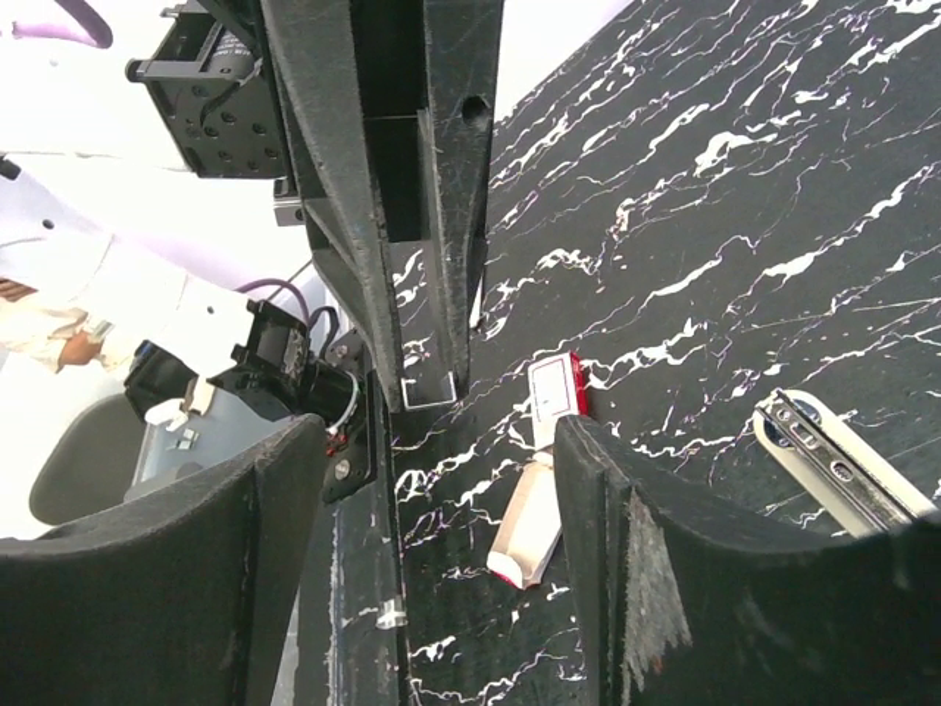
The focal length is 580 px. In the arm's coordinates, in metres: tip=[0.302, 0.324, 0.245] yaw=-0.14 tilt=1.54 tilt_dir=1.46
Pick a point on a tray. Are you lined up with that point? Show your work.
Tray: pixel (527, 530)
Going straight down, the gripper lands at: (737, 596)
Gap right in the picture ~ -0.119 m
Gap up in the picture ~ 0.063 m
Picture right, in the arm's axes = (cos(yaw), sin(yaw)) = (cos(-0.14), sin(-0.14)) = (0.990, -0.140)
Picture up, in the arm's axes = (-sin(yaw), cos(yaw)) = (0.140, 0.990)
Move = gap right * picture right + gap up * picture up = -0.119 * (0.990, -0.140) + 0.063 * (0.140, 0.990) = (-0.109, 0.079) m
Target = tip + move = (0.302, 0.324) + (-0.109, 0.079) = (0.193, 0.403) m
Distance to move = sqrt((-0.109)**2 + 0.079**2) = 0.135 m
Lined up (within 0.02 m)? 0.135 >= 0.02, so no
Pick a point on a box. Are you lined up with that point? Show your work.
Box: pixel (556, 394)
Going straight down, the gripper lands at: (737, 596)
Gap right in the picture ~ -0.077 m
Gap up in the picture ~ 0.145 m
Picture right, in the arm's axes = (cos(yaw), sin(yaw)) = (cos(-0.14), sin(-0.14)) = (0.990, -0.140)
Picture up, in the arm's axes = (-sin(yaw), cos(yaw)) = (0.140, 0.990)
Move = gap right * picture right + gap up * picture up = -0.077 * (0.990, -0.140) + 0.145 * (0.140, 0.990) = (-0.056, 0.154) m
Target = tip + move = (0.302, 0.324) + (-0.056, 0.154) = (0.246, 0.478) m
Distance to move = sqrt((-0.056)**2 + 0.154**2) = 0.164 m
Lined up (within 0.02 m)? 0.164 >= 0.02, so no
